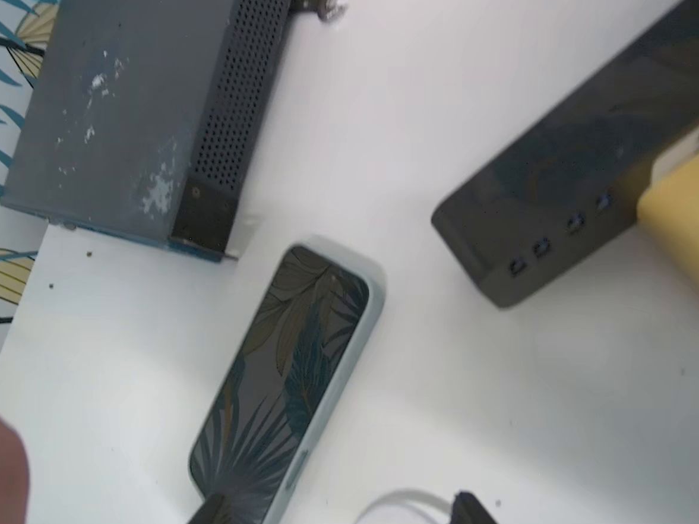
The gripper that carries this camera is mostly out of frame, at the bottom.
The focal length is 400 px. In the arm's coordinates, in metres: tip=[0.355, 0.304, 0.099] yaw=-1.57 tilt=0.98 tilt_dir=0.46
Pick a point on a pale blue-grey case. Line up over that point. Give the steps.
Pale blue-grey case: at (332, 403)
Where the gripper would land: (457, 490)
Gap right in the image ≈ -0.059 m
Gap up in the image ≈ 0.034 m
Image right, in the arm's axes = (cos(yaw), sin(yaw)) = (cos(-1.57), sin(-1.57)) = (0.001, -1.000)
Image up, in the arm's axes = (-sin(yaw), cos(yaw)) = (1.000, 0.001)
Move = gap right · image right + gap up · image up = -0.059 · (0.001, -1.000) + 0.034 · (1.000, 0.001) = (0.034, 0.059) m
Goal = tip + move = (0.355, 0.304) + (0.034, 0.059) = (0.389, 0.363) m
Length of the move = √(0.034² + 0.059²) = 0.068 m
Already lined up (within 0.02 m)? 0.068 ≥ 0.02, so no
